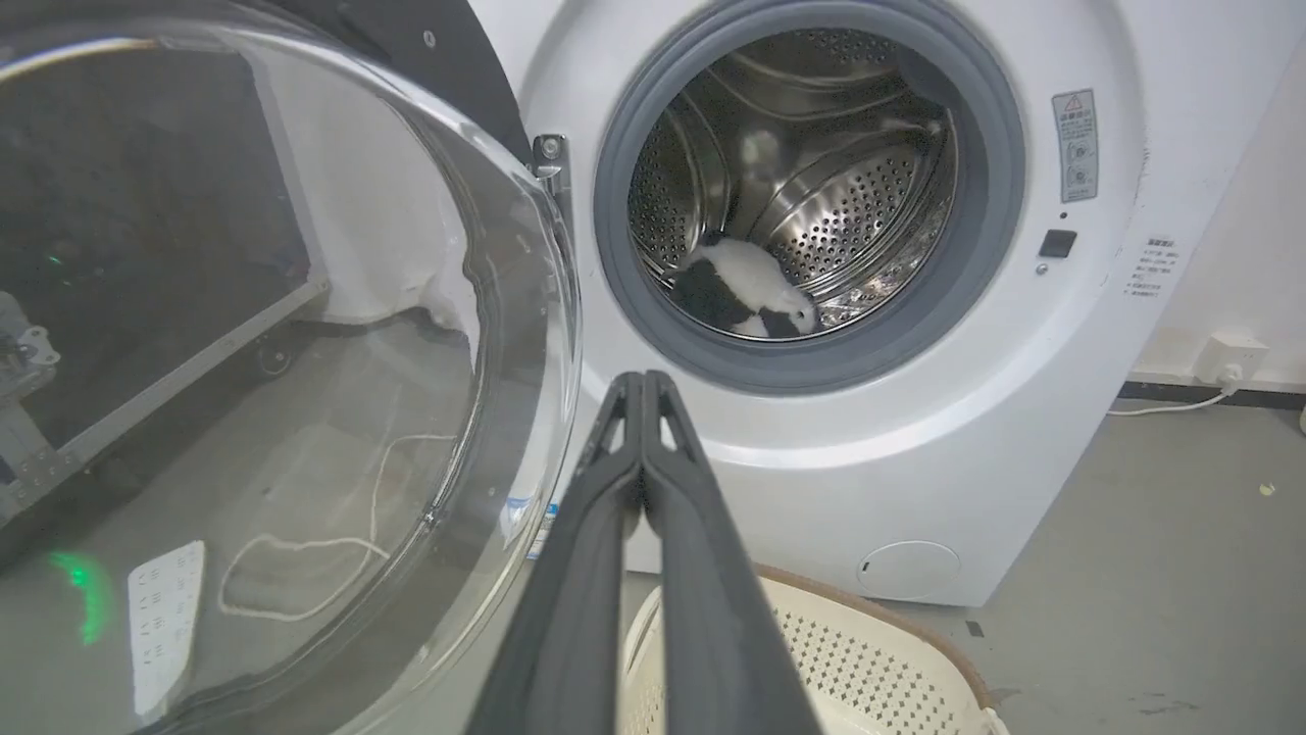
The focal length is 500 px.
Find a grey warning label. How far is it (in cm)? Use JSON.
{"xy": [1072, 105], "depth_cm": 33.9}
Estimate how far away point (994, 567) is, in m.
0.560
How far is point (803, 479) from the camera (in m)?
0.524
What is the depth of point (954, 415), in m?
0.470
